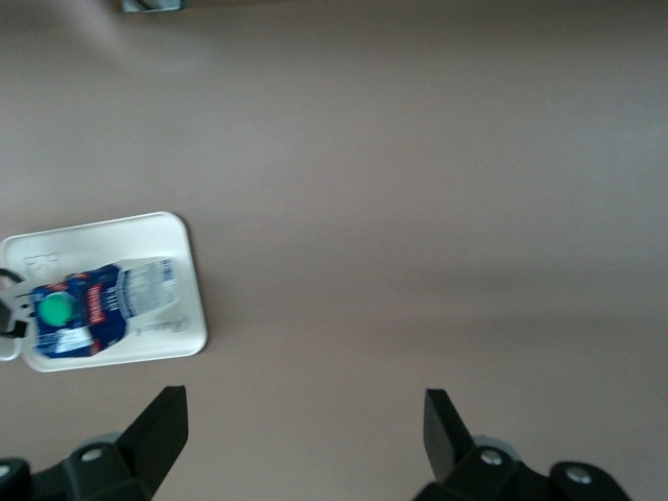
From the image, the width of the green cap at x=54, y=308 is estimated at 3.8 centimeters.
Measured from the camera, the green cap at x=54, y=308 is 41.6 centimeters away.
